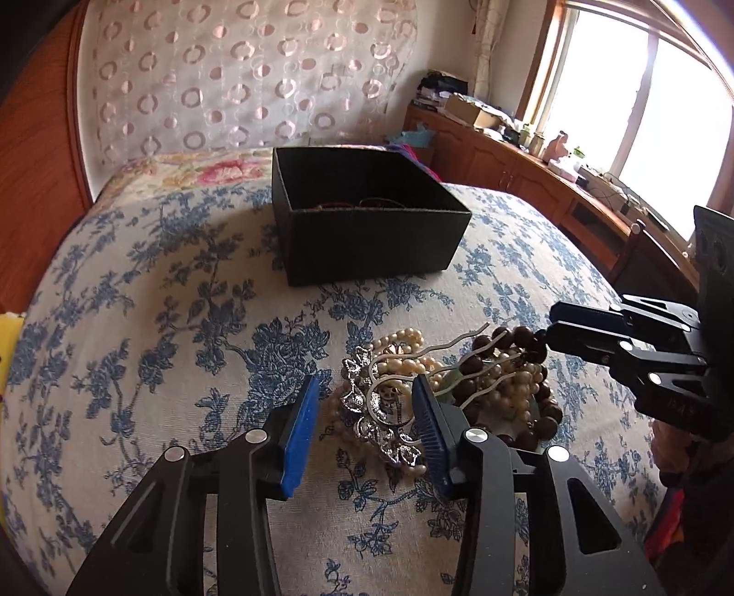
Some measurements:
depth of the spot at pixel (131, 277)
160 mm
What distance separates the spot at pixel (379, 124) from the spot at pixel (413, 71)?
552 mm
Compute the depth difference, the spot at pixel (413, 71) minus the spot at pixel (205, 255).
1366 mm
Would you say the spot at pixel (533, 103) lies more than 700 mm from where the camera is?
yep
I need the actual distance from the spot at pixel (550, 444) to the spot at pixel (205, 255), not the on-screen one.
277 mm
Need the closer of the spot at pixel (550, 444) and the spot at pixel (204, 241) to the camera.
the spot at pixel (550, 444)
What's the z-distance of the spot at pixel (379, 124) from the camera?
1835 mm
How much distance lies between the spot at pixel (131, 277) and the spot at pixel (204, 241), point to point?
69 mm
